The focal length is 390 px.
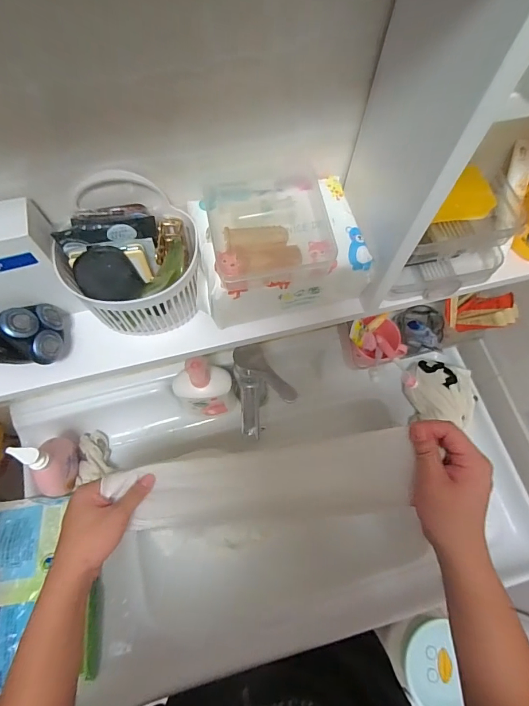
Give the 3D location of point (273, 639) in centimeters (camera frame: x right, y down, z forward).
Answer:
(1.6, 49.6, 67.5)

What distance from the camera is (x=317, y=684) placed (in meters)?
0.591

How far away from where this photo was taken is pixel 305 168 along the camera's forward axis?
0.340 m

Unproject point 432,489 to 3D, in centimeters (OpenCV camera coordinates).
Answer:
(16.4, 13.4, 38.0)

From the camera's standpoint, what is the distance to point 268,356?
28.41 inches

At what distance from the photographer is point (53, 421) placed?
26.49 inches

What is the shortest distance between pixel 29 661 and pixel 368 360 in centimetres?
56.2

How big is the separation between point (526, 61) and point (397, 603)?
739 mm

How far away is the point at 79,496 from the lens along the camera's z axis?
455mm

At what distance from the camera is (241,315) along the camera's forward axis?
37.3cm

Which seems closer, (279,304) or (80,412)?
(279,304)

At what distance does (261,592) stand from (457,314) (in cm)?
60.4

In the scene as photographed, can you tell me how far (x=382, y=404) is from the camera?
0.747 m

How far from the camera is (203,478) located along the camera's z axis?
19.12 inches

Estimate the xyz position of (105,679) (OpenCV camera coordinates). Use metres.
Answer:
(-0.231, 0.476, 0.568)

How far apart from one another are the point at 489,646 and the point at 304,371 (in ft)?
1.565

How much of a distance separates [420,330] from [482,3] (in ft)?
1.684

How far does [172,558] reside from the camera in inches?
26.84

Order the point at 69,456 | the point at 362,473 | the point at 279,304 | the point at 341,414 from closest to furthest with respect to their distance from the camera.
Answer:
1. the point at 279,304
2. the point at 362,473
3. the point at 69,456
4. the point at 341,414

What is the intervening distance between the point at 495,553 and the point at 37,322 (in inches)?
29.86

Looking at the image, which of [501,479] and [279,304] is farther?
[501,479]

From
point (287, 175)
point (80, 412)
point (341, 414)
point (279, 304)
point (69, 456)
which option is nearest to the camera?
point (287, 175)

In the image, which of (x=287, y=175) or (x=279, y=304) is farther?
(x=279, y=304)
